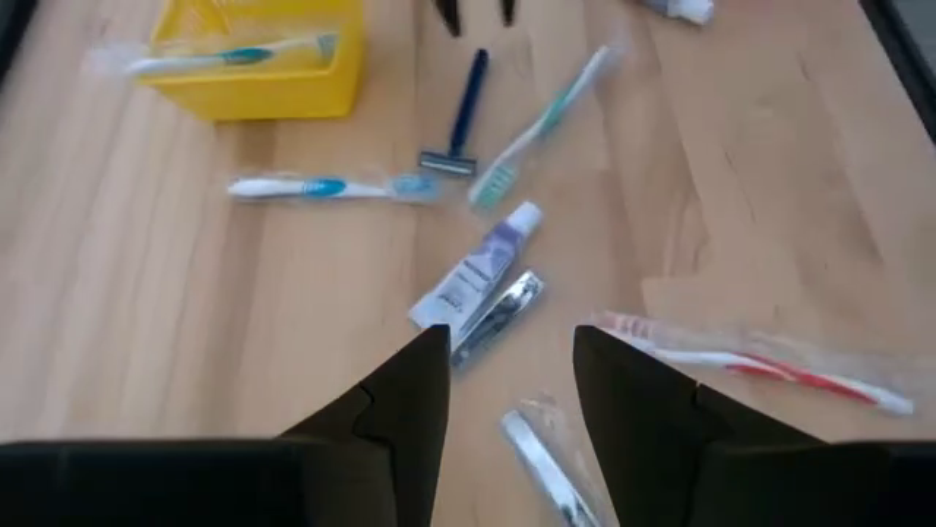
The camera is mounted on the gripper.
The blue toothbrush seen at x=329, y=186 is positioned to the gripper's left.
The red-and-white toothbrush seen at x=746, y=363 is positioned to the gripper's right.
In the pointing direction, the distance still to close between the jaws and the red-and-white toothbrush seen at x=746, y=363 is 12.5 cm.
The fingertips would come level with the nail clipper seen at x=506, y=311 after a forward move of 15.7 cm.
Counting only the direction the gripper points, the blue toothbrush seen at x=329, y=186 is ahead of the jaw tips by 22.9 cm.
The gripper's vertical error to the red-and-white toothbrush seen at x=746, y=363, expressed in its own frame, is 8.0 cm down.
